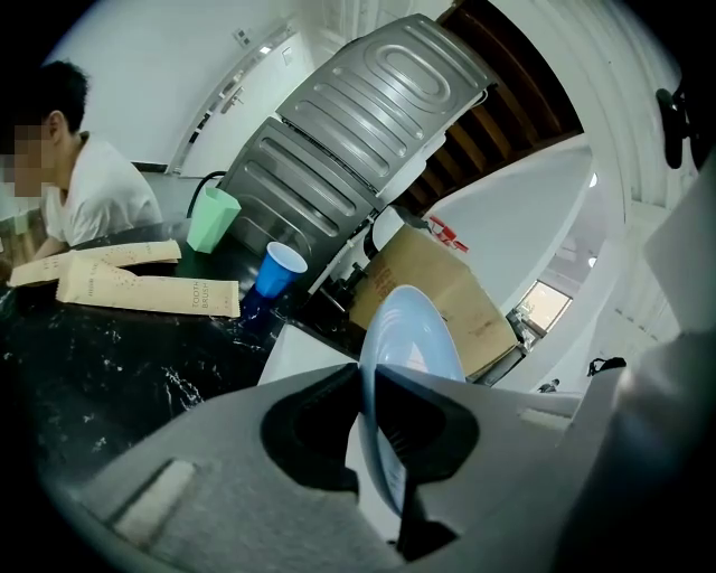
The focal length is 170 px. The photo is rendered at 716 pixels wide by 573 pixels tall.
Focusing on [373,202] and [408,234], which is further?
[408,234]

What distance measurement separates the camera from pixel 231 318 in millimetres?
184

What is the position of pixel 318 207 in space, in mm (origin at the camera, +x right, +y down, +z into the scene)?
(-140, -253, 528)

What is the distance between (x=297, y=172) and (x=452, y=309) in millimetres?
626

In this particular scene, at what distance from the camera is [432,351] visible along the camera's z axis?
17.1cm

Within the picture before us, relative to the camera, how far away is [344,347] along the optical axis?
1.036 ft

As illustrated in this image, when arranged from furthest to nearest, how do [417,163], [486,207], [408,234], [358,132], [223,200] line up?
[486,207] → [408,234] → [417,163] → [358,132] → [223,200]

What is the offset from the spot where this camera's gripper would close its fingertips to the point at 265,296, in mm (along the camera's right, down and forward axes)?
(-167, -32, 152)

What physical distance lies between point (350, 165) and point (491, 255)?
1018 mm

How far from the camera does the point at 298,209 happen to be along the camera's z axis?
52.4 centimetres

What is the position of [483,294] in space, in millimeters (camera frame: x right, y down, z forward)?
(336, 32, 400)

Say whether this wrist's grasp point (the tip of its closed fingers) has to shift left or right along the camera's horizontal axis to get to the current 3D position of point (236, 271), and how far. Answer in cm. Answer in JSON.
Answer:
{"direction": "left", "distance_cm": 22.0}

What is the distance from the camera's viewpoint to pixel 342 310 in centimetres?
28.7

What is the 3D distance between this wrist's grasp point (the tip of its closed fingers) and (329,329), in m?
0.227

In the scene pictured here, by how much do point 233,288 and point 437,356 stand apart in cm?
26.6

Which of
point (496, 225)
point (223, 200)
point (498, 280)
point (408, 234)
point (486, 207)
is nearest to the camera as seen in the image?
point (223, 200)

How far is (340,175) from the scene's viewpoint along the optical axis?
1.608 ft

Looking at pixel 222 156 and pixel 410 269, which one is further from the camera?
pixel 222 156

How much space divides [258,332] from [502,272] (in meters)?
1.146

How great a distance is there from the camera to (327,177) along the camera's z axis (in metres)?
0.489

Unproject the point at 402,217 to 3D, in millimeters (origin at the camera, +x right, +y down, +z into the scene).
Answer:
(308, -484, 1181)

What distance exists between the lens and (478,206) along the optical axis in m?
1.292

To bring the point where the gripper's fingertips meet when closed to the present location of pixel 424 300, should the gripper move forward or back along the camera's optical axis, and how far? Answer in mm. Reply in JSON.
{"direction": "forward", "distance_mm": 57}

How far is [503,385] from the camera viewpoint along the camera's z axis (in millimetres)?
1072

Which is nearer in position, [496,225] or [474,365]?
[474,365]

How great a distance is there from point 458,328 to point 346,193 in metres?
0.551

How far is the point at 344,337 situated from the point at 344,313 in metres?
0.081
